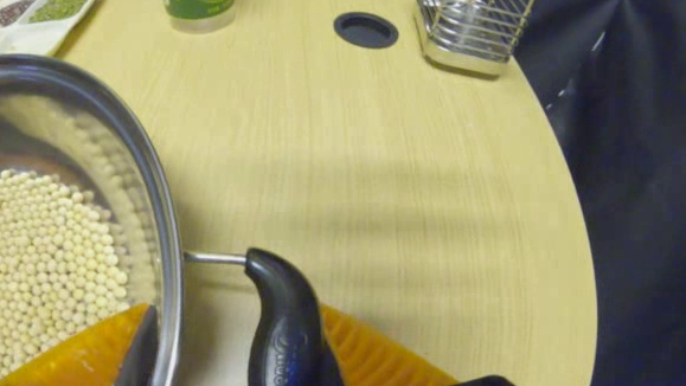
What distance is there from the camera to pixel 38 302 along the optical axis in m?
0.139

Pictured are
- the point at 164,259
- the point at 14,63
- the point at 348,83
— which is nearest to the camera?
the point at 164,259

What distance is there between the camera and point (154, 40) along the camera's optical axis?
26.7 cm

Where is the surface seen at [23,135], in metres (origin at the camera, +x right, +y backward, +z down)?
(-0.181, -0.157, -0.036)

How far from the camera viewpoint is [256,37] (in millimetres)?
285

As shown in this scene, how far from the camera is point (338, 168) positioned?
0.749 feet

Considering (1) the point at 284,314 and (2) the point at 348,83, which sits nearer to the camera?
(1) the point at 284,314

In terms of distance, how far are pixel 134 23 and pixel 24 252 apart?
256 mm

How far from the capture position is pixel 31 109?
147mm

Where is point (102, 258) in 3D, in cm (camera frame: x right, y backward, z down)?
(-11.8, -16.0, 4.1)

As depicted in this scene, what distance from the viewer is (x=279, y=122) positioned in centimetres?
23.9

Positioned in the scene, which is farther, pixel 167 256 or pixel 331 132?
pixel 331 132

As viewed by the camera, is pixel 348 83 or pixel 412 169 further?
pixel 348 83

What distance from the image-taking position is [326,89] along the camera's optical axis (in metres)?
0.262

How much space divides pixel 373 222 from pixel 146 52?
23.3 centimetres

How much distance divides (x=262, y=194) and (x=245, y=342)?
0.093 m

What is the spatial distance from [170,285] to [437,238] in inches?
6.10

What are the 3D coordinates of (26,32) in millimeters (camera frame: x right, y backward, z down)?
(-282, -228, -172)

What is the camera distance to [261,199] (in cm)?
20.9

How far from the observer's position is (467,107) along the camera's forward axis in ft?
0.911

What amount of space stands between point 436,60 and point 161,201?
25.6 cm

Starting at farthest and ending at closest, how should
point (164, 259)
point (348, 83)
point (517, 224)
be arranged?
1. point (348, 83)
2. point (517, 224)
3. point (164, 259)

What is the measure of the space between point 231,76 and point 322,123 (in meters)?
0.082
